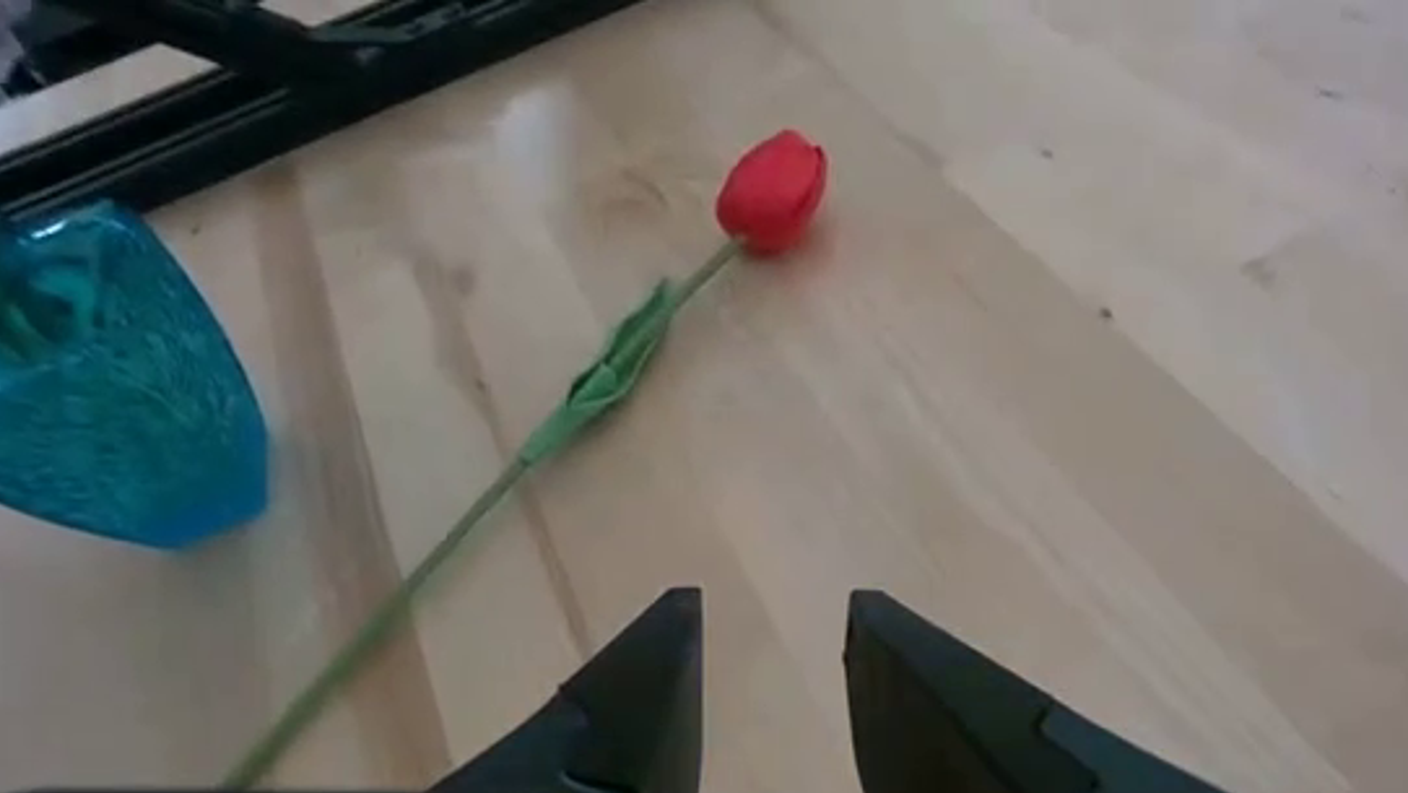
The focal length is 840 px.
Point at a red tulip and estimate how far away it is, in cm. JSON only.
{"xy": [775, 183], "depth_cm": 29.2}
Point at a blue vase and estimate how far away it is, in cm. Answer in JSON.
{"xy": [92, 425], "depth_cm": 22.7}
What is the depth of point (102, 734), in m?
0.248
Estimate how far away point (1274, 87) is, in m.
0.314
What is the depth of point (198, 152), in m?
0.403
